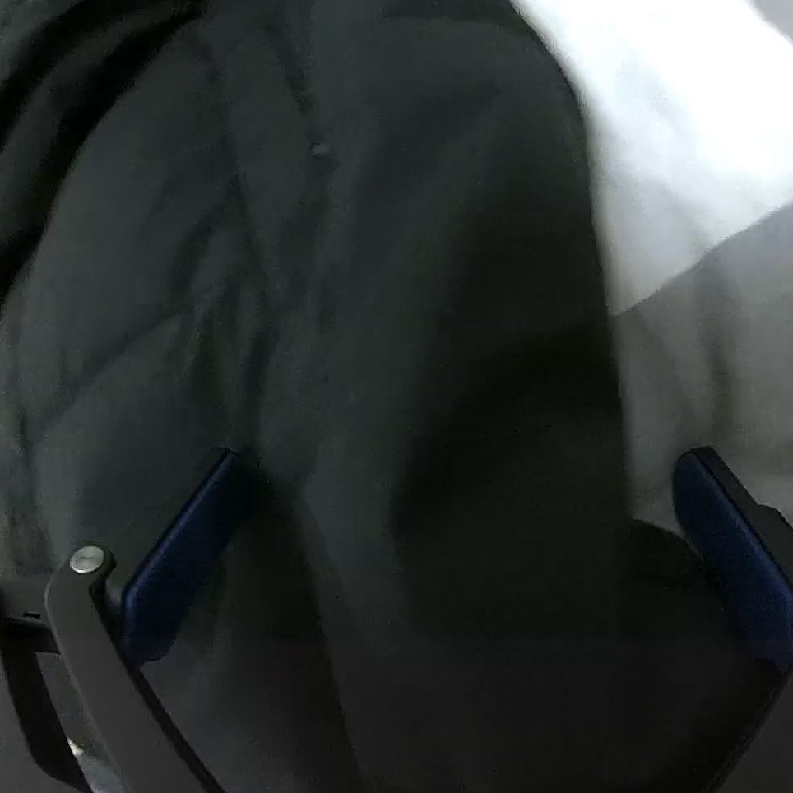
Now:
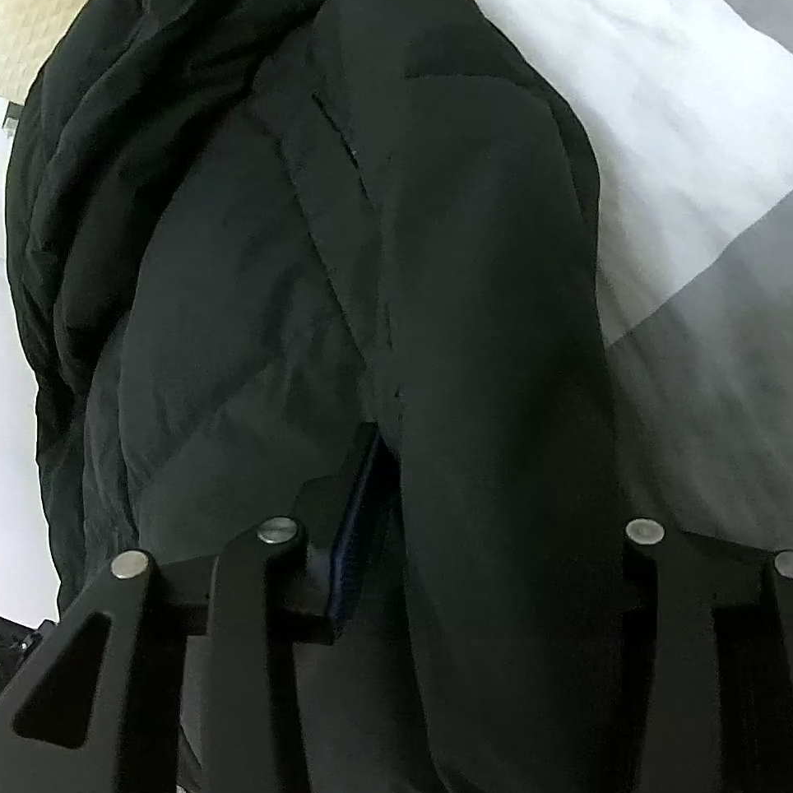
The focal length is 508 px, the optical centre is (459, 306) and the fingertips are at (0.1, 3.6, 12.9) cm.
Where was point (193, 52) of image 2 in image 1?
out of view
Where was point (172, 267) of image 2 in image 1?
[85, 202]
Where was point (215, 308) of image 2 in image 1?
[130, 245]
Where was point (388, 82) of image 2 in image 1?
[357, 20]
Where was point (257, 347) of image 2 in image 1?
[164, 300]
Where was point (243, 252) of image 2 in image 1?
[165, 188]
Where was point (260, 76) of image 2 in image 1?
out of view
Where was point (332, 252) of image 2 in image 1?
[259, 204]
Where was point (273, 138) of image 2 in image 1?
[212, 69]
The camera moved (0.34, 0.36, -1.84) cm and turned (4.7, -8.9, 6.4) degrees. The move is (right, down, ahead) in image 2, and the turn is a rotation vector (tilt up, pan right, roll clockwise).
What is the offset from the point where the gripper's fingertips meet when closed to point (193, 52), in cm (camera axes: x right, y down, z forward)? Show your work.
Match in image 1: out of view, so can't triangulate
Depth by eye ≈ 22.4 cm
Right of the camera ≈ -14.6 cm
Down from the camera ≈ -13.9 cm
Offset = (right, down, depth) − fingertips = (-14.6, -13.9, 22.4) − (0.1, 3.6, 12.9) = (-14.7, -17.5, 9.5) cm
Is that point where the fingertips would close? no
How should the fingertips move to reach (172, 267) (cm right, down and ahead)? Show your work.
Match in image 1: (85, 202)
Lens distortion: too large to triangulate
Depth by eye ≈ 22.6 cm
Right of the camera ≈ -14.5 cm
Down from the camera ≈ -2.0 cm
Offset = (right, down, depth) − fingertips = (-14.5, -2.0, 22.6) − (0.1, 3.6, 12.9) = (-14.6, -5.6, 9.7) cm
Is that point where the fingertips would close? no
